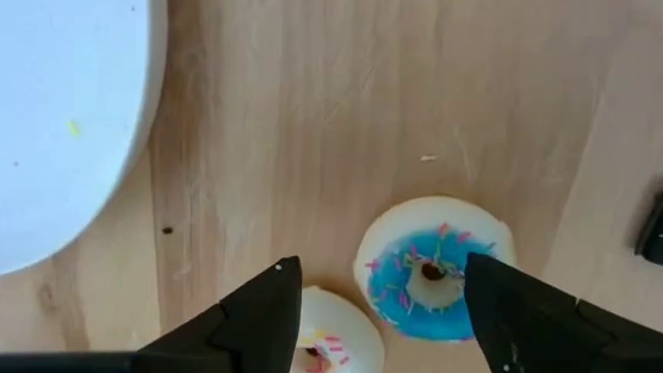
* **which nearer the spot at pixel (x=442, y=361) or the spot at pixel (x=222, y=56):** the spot at pixel (x=222, y=56)
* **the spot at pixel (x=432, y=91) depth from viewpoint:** 0.13 m
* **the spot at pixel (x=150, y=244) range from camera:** 0.17 m
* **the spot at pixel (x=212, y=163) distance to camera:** 0.15 m
